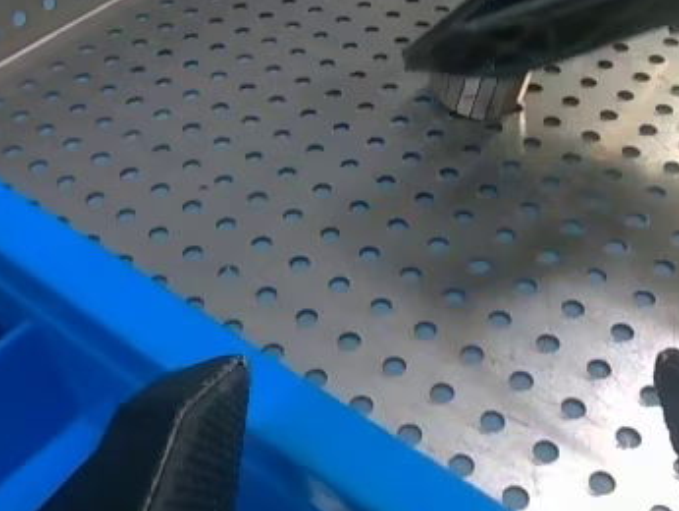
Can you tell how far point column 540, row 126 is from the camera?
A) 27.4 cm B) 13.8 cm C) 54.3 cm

A

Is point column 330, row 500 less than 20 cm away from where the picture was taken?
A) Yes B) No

A

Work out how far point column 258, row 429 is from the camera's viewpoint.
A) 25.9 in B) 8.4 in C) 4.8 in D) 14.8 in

C

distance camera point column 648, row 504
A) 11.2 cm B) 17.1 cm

B

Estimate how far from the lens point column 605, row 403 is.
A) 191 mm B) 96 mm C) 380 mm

A

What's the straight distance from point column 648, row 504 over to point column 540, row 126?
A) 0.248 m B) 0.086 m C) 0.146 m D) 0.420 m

C

